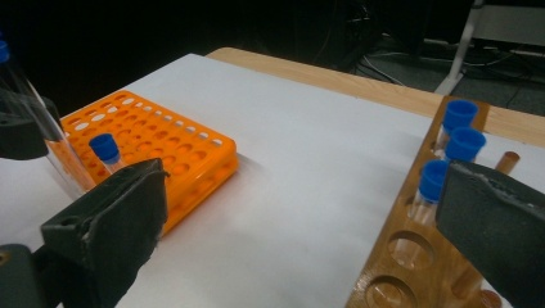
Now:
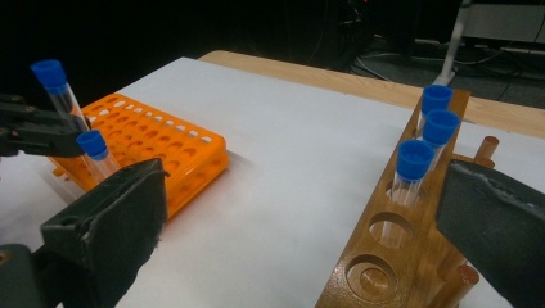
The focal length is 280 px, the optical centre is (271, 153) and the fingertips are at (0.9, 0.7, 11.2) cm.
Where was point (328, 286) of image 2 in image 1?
out of view
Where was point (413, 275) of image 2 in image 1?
[435, 299]
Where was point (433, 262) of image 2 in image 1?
[447, 278]
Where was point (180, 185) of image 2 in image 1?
[190, 189]
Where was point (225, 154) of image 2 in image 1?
[235, 157]
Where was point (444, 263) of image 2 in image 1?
[459, 281]
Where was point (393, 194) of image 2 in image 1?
[413, 212]
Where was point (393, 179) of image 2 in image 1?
[413, 196]
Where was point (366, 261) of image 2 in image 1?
[386, 281]
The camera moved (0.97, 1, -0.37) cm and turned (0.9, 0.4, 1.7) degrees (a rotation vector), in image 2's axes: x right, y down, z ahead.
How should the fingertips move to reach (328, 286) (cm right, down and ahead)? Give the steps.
In image 1: out of view, so can't triangulate
Estimated depth ≈ 13.3 cm
Right of the camera = (x − centre x) × depth ÷ focal length = (328 − 271) × 13.3 ÷ 280 = 2.7 cm
Down from the camera = (y − centre y) × depth ÷ focal length = (286 − 153) × 13.3 ÷ 280 = 6.3 cm
Offset = (right, down, depth) − fingertips = (2.7, 6.3, 13.3) − (0.9, 0.7, 11.2) = (1.8, 5.6, 2.1) cm
Between the fingers? no
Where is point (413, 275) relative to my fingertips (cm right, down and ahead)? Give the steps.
In image 1: (435, 299)
Lens distortion: small
Without the rotation = (435, 299) rotated by (-0.9, -0.4, -1.7) degrees = (438, 299)
Parallax in x = 438 − 413 = 25 px
Pixels from centre = 438 − 271 = 167 px
Depth = (focal length × move right − pixels from centre × move ahead) ÷ parallax = (280 × 0.97 − 167 × (-0.37)) ÷ 25 = (271.6 − (-61.79)) ÷ 25 = 333.39 ÷ 25 = 13.3 cm
Right of the camera = (x − centre x) × depth ÷ focal length = (413 − 271) × 13.3 ÷ 280 = 6.7 cm
Down from the camera = (y − centre y) × depth ÷ focal length = (275 − 153) × 13.3 ÷ 280 = 5.8 cm
Offset = (right, down, depth) − fingertips = (6.7, 5.8, 13.3) − (0.9, 0.7, 11.2) = (5.8, 5.1, 2.1) cm
Between the fingers? no
